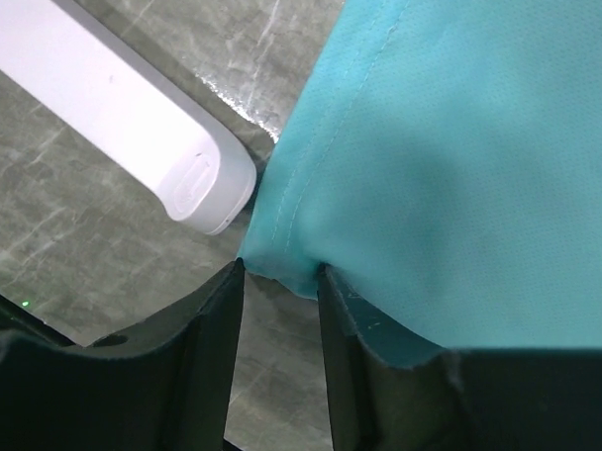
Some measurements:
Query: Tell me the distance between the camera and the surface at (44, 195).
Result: 16.3 centimeters
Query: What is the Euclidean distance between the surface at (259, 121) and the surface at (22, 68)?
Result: 7.7 centimeters
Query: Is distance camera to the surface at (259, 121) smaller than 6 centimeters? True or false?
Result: false
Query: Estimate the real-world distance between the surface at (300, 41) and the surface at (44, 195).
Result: 12.5 centimeters
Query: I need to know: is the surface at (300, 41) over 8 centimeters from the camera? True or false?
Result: true
